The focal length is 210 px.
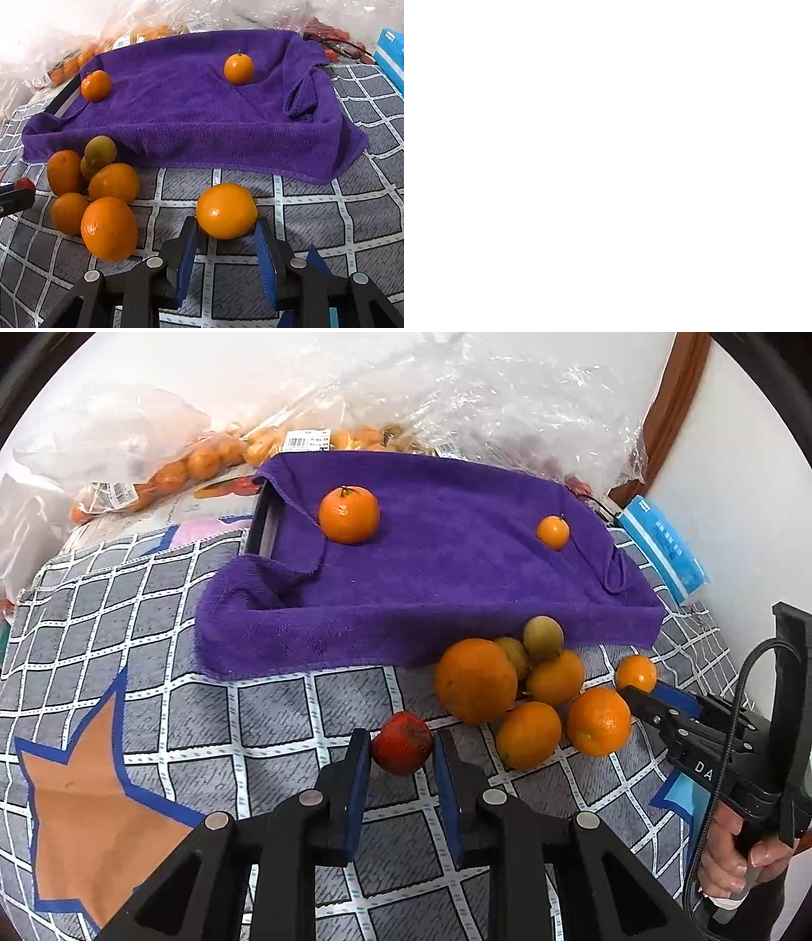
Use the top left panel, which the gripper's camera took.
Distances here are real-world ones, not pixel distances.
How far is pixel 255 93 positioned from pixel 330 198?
12.3 cm

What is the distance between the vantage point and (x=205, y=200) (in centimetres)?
11.3

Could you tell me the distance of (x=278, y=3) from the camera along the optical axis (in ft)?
0.696

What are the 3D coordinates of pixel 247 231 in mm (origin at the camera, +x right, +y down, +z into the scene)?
(23, 36, 106)

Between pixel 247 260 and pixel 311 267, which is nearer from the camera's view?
pixel 311 267

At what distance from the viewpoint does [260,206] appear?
5.01 inches

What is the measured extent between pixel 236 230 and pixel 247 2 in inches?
11.57

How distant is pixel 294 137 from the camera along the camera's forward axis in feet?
0.382

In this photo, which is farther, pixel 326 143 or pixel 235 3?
pixel 235 3

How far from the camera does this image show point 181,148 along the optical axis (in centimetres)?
14.4

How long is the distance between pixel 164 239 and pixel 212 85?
160mm

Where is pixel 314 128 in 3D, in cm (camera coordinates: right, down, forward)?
(6.6, -2.2, 11.2)

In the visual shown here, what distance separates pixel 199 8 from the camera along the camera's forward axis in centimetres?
26.0

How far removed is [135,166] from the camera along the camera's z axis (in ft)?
0.545

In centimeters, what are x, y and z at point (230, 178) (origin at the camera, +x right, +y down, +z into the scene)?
(2.0, 1.0, 14.4)

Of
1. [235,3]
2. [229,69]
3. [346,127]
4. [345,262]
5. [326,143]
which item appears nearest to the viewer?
[345,262]

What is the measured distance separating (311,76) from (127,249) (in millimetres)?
193

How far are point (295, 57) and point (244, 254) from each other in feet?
0.678

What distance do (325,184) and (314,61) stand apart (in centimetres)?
12.8

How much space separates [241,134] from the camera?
12.5 centimetres

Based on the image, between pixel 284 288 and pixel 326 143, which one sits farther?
pixel 326 143

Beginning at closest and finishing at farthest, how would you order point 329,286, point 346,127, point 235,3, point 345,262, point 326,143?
point 329,286
point 345,262
point 326,143
point 346,127
point 235,3

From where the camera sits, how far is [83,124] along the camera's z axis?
226 mm
